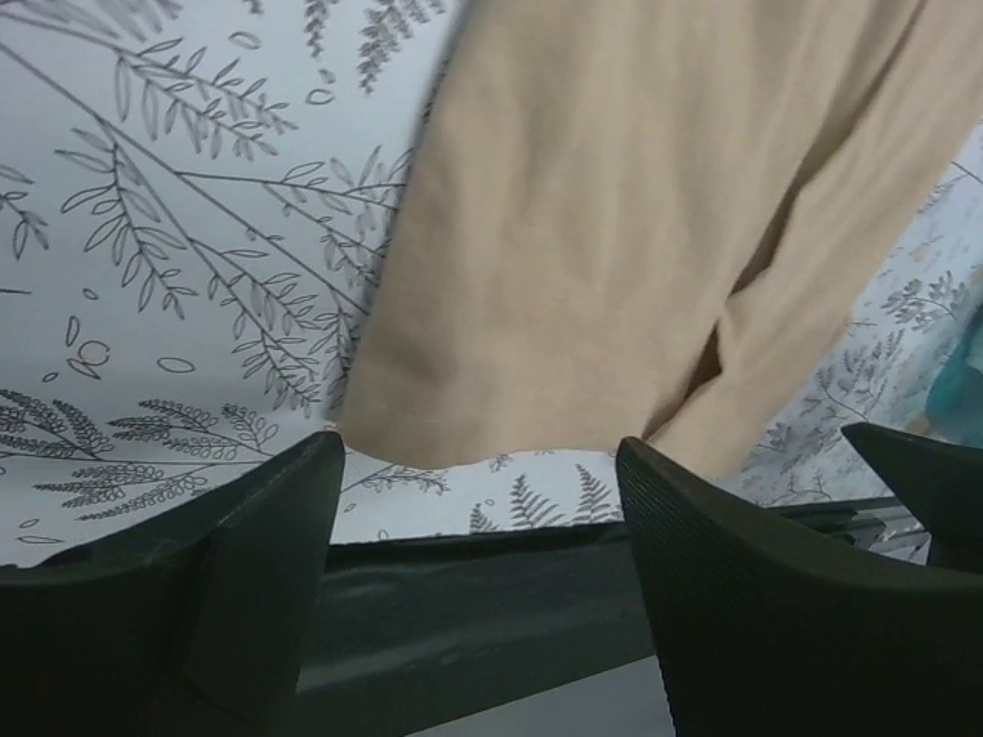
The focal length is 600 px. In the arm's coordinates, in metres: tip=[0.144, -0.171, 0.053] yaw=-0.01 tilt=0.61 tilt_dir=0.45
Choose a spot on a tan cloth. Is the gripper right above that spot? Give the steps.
Tan cloth: at (656, 185)
Where the gripper would land: (409, 375)
Gap right in the image ≈ 0.085 m
Gap up in the image ≈ 0.042 m
Image right, in the arm's axes = (cos(yaw), sin(yaw)) = (cos(-0.01), sin(-0.01)) = (1.000, -0.010)
Image up, in the arm's axes = (-sin(yaw), cos(yaw)) = (0.010, 1.000)
Move = gap right × image right + gap up × image up = 0.085 × (1.000, -0.010) + 0.042 × (0.010, 1.000) = (0.085, 0.041) m
Target = tip + move = (0.144, -0.171) + (0.085, 0.041) = (0.229, -0.130) m
Length of the move = √(0.085² + 0.041²) = 0.094 m
Lined up (within 0.02 m)? 0.094 ≥ 0.02, so no
